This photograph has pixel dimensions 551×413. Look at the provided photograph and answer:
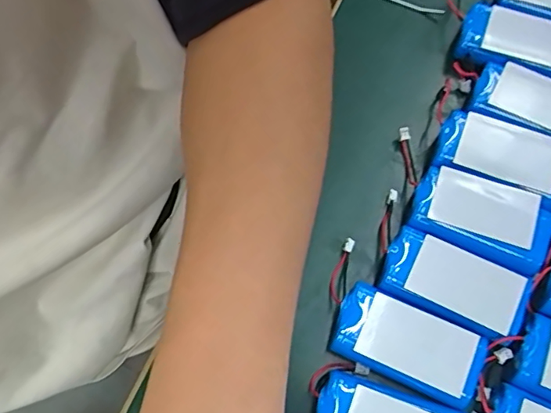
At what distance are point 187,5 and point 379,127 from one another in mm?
130

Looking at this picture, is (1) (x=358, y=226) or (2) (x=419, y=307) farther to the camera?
(1) (x=358, y=226)

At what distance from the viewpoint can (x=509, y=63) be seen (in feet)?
0.941

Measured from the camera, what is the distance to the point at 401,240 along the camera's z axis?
0.256 meters

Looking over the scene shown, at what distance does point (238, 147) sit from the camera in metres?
0.219

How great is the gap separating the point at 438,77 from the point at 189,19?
0.151m

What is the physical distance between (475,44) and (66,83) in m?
0.234

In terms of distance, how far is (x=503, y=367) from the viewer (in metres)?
0.245

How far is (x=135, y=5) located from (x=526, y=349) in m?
0.251

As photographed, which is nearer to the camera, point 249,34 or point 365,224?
point 249,34

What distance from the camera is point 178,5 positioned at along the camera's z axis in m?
0.250

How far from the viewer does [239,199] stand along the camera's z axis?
0.670 feet

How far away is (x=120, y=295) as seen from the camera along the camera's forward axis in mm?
365

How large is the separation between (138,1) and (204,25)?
0.112ft

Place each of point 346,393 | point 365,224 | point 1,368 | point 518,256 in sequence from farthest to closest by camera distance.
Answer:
point 1,368, point 365,224, point 518,256, point 346,393

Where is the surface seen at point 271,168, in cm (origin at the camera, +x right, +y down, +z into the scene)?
(-0.2, -1.6, 21.5)

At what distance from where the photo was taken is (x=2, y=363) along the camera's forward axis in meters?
0.337

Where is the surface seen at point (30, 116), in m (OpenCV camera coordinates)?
(-0.130, -0.048, 0.270)

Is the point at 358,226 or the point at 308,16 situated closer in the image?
the point at 308,16

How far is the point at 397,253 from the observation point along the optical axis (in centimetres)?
25.5

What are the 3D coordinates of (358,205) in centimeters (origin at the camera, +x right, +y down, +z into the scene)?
(4.6, -0.1, 28.7)

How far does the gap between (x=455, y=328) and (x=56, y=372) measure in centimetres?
27.9

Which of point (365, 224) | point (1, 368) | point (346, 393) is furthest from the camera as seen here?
point (1, 368)
